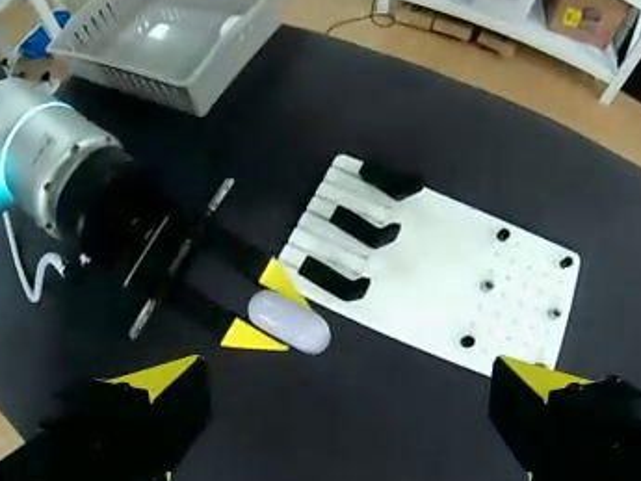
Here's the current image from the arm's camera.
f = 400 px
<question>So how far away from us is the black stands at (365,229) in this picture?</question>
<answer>37.3 centimetres</answer>
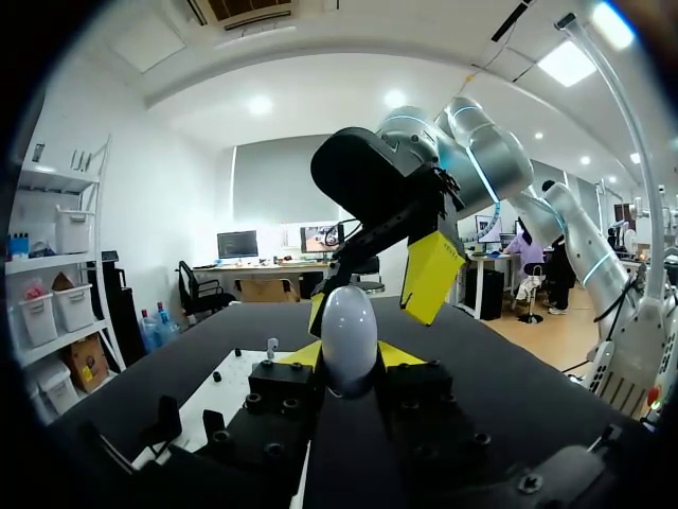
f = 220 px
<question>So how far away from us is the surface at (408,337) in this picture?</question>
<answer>39.3 centimetres</answer>
